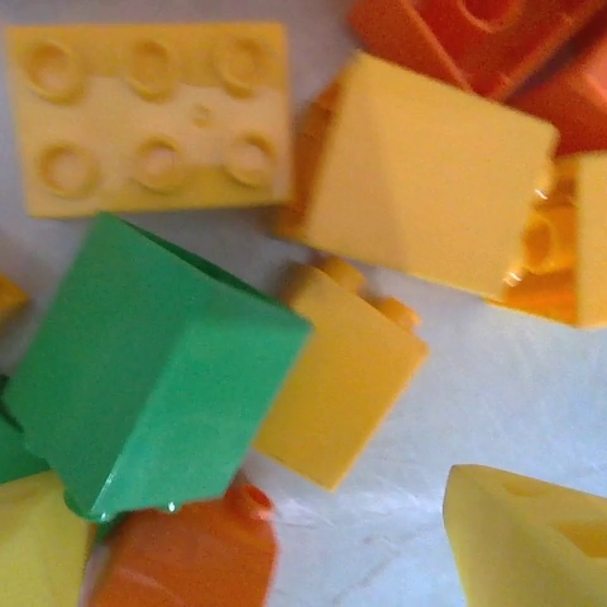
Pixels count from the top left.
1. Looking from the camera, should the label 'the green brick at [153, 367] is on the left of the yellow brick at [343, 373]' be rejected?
no
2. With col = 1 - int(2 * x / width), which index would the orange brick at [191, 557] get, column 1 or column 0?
column 1
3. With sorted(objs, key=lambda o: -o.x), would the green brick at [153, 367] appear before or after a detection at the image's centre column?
after
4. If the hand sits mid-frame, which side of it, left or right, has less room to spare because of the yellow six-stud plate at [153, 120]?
left
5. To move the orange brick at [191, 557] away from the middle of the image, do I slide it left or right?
left
